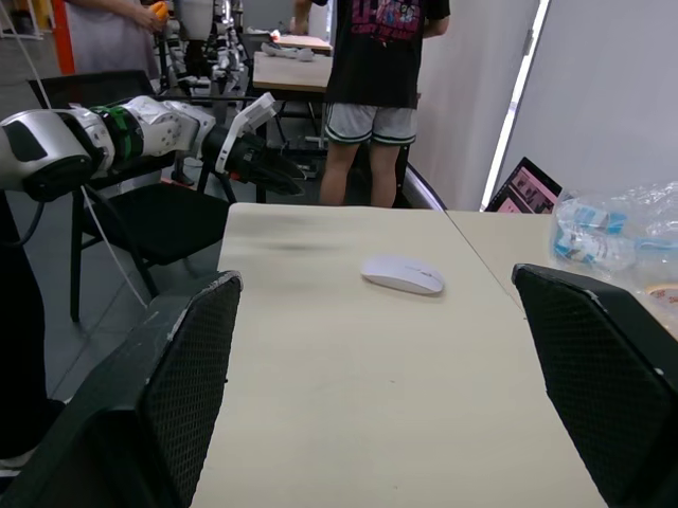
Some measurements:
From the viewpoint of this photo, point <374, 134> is 1587 mm away.
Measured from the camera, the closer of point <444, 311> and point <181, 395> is point <181, 395>.
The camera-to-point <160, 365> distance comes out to 62 mm.
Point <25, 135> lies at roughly 373 mm from the camera.
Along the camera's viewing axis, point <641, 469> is 63 mm out.
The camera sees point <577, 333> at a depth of 78 mm.
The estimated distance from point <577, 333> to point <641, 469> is 23 mm.
